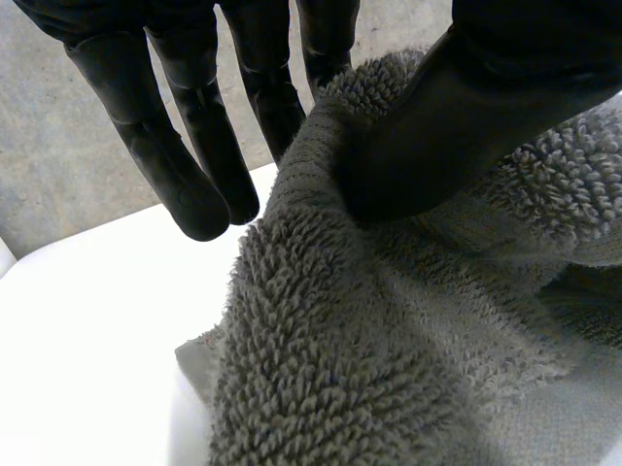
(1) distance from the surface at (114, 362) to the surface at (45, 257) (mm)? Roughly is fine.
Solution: 366 millimeters
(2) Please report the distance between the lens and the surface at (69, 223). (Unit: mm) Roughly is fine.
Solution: 628 millimeters
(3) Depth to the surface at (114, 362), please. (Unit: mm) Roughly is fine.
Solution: 308 millimeters
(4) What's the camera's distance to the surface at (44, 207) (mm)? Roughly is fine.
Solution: 608 millimeters
